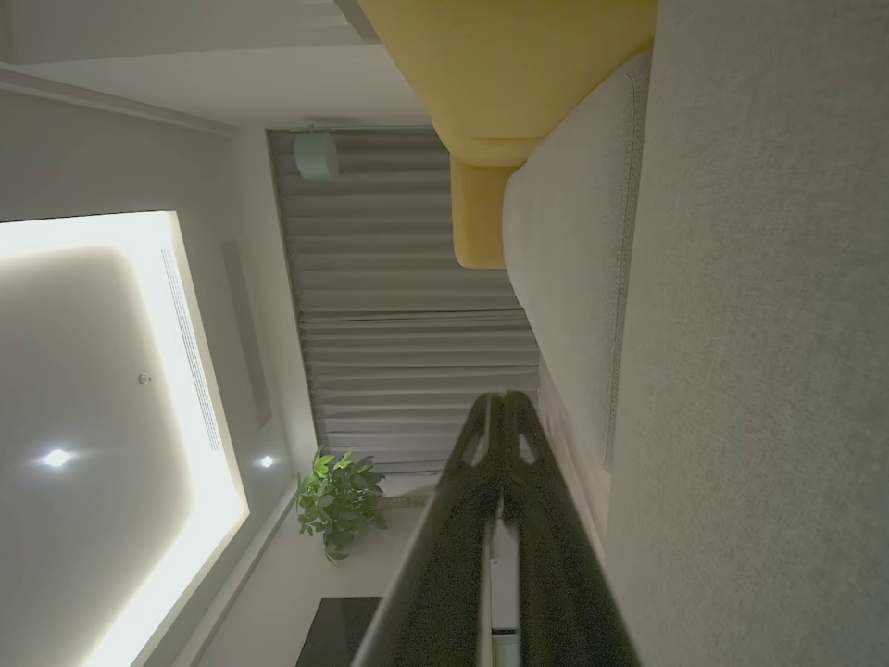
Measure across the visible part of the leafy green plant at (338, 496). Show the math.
True span ≈ 77.2 cm
Opposite edges: (336, 456), (343, 558)
Apparent span = √((343 − 336)² + (558 − 456)²) = 102 px
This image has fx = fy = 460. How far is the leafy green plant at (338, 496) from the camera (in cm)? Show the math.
Depth = focal length × true span / apparent span = 460 × 77.2 / 102 = 348.2 cm
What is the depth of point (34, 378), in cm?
179.4
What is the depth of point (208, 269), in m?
3.13
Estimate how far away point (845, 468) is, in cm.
14.9
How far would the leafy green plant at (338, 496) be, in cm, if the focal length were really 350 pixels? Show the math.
Depth = focal length × true span / apparent span = 350 × 77.2 / 102 = 264.9 cm
